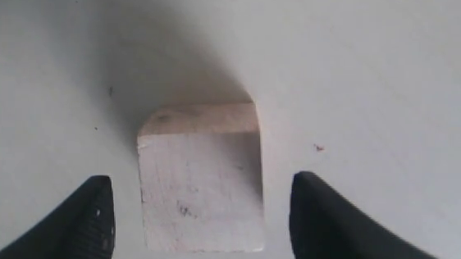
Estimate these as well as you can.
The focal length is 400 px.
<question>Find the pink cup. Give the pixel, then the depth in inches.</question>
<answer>I can't find the pink cup in this picture.</answer>
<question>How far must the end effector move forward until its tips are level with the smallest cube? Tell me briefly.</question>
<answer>Approx. 0.3 in.</answer>
